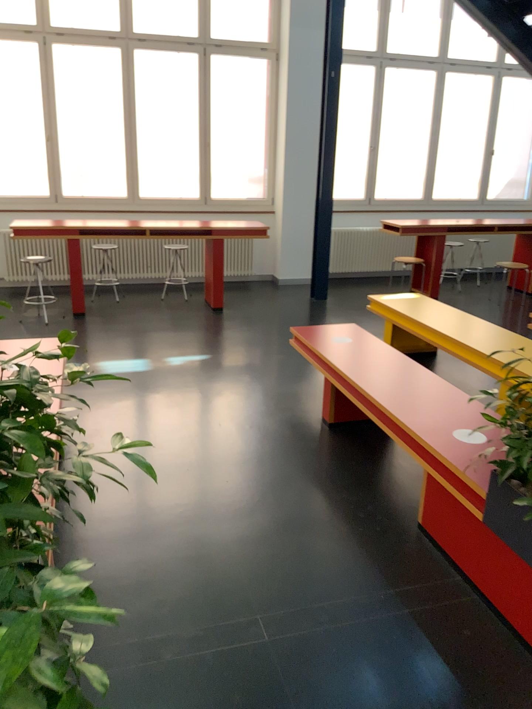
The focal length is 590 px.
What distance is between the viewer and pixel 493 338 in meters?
3.96

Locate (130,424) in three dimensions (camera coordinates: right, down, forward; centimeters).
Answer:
(-83, 47, 366)

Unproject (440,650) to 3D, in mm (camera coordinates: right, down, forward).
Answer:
(598, 1035, 2021)

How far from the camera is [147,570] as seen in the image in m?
2.34

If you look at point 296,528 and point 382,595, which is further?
point 296,528

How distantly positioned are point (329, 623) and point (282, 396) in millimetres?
2069

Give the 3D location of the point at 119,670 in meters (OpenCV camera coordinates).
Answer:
(-0.46, 1.03, 1.88)

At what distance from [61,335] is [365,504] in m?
1.86

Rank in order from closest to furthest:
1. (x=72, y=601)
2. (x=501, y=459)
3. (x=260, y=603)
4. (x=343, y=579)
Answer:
1. (x=72, y=601)
2. (x=501, y=459)
3. (x=260, y=603)
4. (x=343, y=579)

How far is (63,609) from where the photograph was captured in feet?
2.95

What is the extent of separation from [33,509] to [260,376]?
340 cm

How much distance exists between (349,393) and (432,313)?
73.2 inches

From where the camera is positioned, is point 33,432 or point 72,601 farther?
point 33,432

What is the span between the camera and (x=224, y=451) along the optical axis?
3.31 metres

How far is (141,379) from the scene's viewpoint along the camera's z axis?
4238 millimetres

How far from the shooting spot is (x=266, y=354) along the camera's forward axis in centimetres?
488

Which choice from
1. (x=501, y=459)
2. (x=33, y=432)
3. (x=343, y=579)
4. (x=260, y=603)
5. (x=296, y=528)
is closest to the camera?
(x=33, y=432)

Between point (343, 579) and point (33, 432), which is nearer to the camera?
point (33, 432)

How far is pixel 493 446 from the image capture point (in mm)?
2070

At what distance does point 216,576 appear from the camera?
2328 millimetres

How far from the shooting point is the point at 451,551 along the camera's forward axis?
2426 mm

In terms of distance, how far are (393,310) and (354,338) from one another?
1.02 meters

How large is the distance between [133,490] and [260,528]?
68cm
